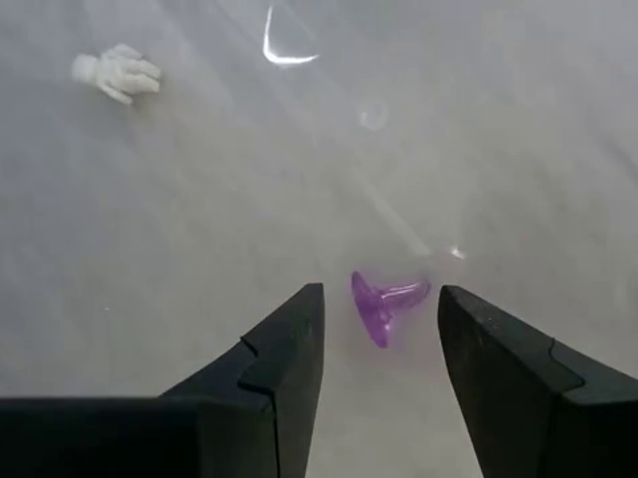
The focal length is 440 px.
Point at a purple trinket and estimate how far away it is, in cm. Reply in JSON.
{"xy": [385, 304], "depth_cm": 13.7}
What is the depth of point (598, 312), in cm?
11.7
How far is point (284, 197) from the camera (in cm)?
14.9
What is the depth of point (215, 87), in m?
0.159
